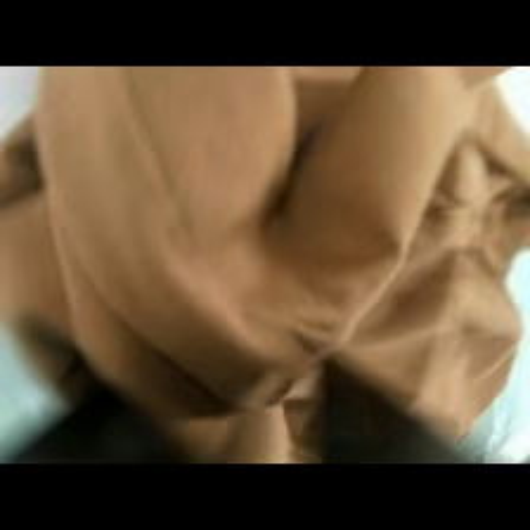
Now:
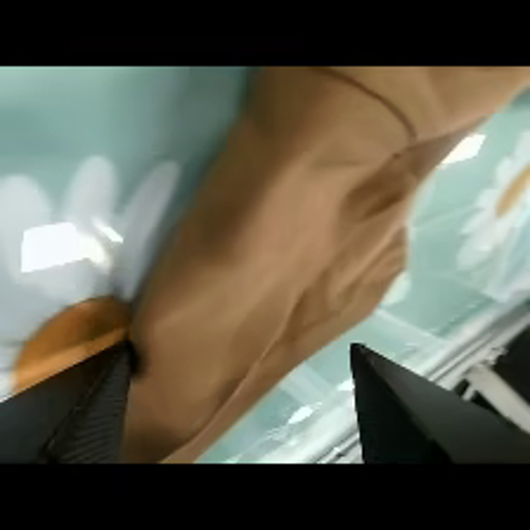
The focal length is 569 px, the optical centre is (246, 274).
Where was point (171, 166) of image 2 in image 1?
out of view
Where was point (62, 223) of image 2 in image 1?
out of view
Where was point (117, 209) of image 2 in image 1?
out of view
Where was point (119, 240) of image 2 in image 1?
out of view
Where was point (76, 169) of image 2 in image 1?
out of view
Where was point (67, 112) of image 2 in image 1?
out of view
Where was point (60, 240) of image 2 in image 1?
out of view
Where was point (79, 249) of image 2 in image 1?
out of view
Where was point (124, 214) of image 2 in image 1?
out of view
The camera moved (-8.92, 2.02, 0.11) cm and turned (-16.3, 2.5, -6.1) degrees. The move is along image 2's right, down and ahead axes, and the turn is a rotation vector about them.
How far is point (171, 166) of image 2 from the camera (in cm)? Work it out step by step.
In image 1: out of view, so can't triangulate
Depth by eye ≈ 15.8 cm
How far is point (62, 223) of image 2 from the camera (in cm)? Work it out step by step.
In image 1: out of view, so can't triangulate
Depth by eye ≈ 14.3 cm
